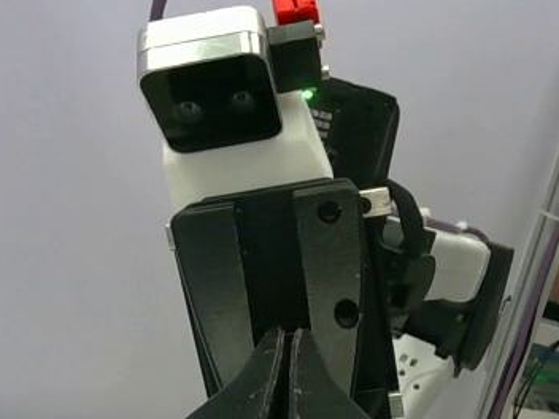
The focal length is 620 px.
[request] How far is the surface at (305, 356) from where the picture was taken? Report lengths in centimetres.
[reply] ~12 centimetres
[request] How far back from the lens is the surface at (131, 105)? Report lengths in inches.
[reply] ~28 inches
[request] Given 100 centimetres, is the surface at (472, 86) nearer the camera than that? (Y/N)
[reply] Y
